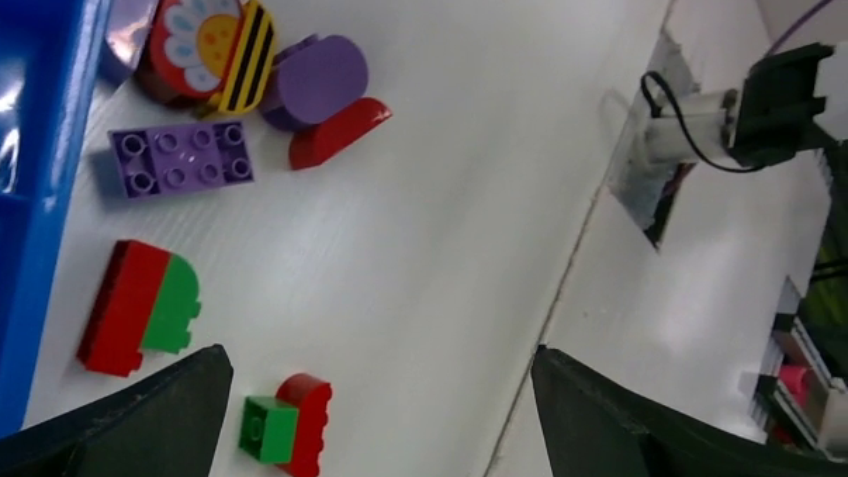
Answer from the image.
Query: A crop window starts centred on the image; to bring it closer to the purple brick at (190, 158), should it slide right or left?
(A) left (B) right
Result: A
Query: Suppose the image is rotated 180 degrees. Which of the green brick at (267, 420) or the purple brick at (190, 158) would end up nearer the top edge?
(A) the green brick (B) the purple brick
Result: A
